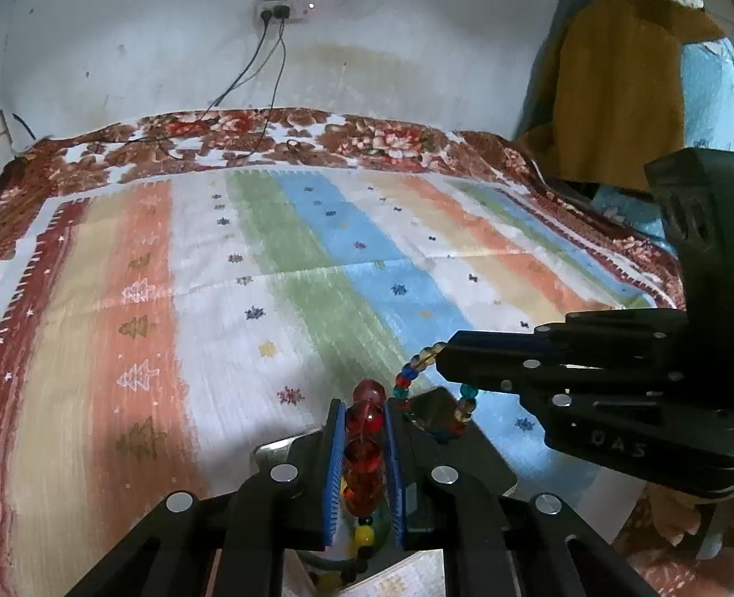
please estimate depth for the point at column 132, row 190
(Unit: m) Use a full sentence.
The distance from the camera to the point at column 132, row 190 comes out to 0.547 m.
Depth of the point at column 215, row 313 from the viewer? (Unit: m) Use a full sentence.
The depth of the point at column 215, row 313 is 0.342 m.
Is the point at column 424, row 384 or is the point at column 477, row 160 the farther one from the camera? Use a full sentence.
Of the point at column 424, row 384 and the point at column 477, row 160, the camera is farther from the point at column 477, row 160.
Range to the point at column 198, row 165? (Unit: m) Use a full sentence.
From the lens, the point at column 198, row 165 is about 0.690 m away.
Guess how far the point at column 621, row 134 is from the lens. (Unit: m) Use a full sentence.
From the lens, the point at column 621, row 134 is about 0.840 m away.
